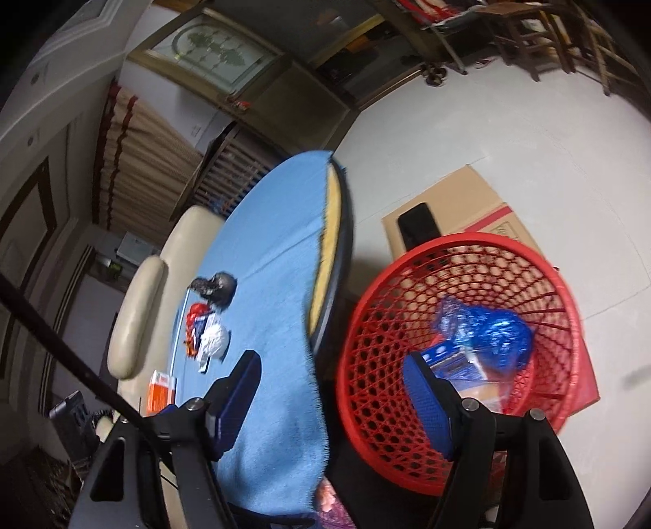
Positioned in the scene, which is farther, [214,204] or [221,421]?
[214,204]

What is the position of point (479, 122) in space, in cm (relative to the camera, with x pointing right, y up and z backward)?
(81.5, 89.4, -95.4)

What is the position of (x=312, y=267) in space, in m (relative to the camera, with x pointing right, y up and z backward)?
(-0.021, 0.023, -0.301)

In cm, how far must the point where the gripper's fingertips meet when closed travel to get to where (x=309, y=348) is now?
11.8

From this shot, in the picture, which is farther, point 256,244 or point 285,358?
point 256,244

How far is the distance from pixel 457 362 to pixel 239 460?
29.4cm

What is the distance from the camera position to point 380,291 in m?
0.283

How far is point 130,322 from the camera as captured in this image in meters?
0.720

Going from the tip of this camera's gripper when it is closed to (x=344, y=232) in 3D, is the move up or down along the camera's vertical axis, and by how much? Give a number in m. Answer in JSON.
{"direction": "up", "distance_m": 0.101}

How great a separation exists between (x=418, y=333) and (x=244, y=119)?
6.332ft

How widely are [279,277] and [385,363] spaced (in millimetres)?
187

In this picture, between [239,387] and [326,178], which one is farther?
[326,178]

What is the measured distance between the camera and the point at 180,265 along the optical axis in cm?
95.7

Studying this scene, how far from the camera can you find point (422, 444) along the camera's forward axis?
8.11 inches

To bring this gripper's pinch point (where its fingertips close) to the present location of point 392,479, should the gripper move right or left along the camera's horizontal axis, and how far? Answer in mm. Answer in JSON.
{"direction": "right", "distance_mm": 53}

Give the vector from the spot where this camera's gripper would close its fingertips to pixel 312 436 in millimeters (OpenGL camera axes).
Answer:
(-19, -113, -89)

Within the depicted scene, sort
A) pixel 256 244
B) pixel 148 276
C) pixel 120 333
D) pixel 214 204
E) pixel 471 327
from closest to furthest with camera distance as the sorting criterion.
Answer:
1. pixel 471 327
2. pixel 256 244
3. pixel 120 333
4. pixel 148 276
5. pixel 214 204

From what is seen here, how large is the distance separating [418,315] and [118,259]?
5.134 m

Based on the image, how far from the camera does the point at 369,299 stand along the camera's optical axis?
0.280 metres

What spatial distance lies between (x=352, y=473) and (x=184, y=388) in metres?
0.500

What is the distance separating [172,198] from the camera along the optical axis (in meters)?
3.005

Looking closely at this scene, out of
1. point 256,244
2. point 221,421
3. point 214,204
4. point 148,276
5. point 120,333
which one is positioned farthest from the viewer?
point 214,204

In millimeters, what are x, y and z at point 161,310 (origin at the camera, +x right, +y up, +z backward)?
(-684, -97, -848)

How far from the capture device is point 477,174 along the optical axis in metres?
0.377

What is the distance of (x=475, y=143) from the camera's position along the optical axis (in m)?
0.947

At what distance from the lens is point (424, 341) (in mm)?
332

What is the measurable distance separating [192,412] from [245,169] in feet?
7.875
